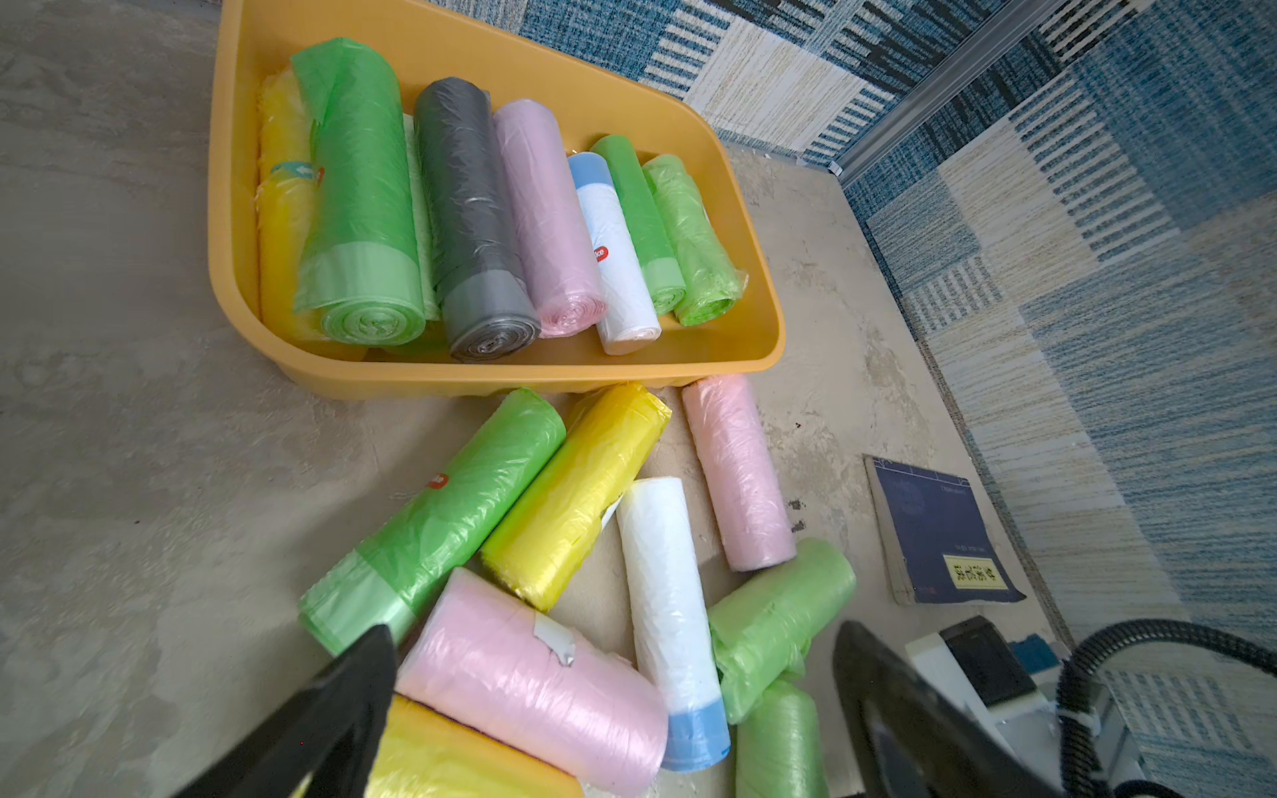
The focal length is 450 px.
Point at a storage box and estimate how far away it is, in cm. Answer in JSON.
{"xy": [432, 42], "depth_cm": 29.5}
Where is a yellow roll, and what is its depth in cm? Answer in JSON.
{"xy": [534, 552], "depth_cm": 22.6}
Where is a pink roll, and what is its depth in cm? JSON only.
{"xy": [503, 669], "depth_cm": 19.5}
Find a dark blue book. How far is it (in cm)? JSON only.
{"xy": [942, 560], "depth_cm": 44.3}
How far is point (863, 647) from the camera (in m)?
0.09
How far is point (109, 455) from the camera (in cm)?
19.3
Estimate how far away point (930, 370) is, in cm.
65.6
